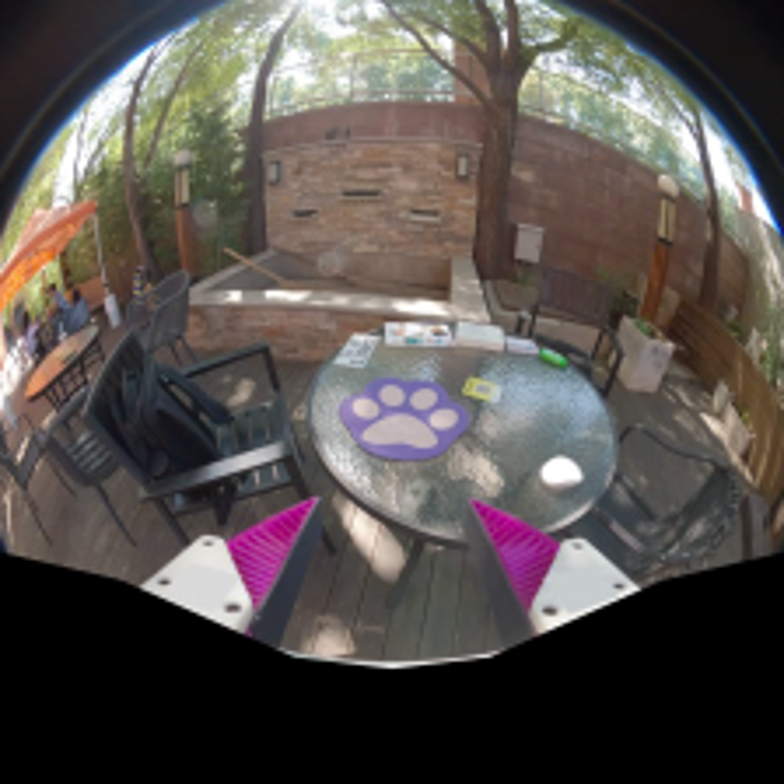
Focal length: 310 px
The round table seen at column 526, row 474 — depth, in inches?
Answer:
21.0 inches
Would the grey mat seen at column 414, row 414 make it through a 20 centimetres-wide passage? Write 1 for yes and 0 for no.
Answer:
0
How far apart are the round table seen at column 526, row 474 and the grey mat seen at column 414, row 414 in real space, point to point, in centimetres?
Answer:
26.7 centimetres
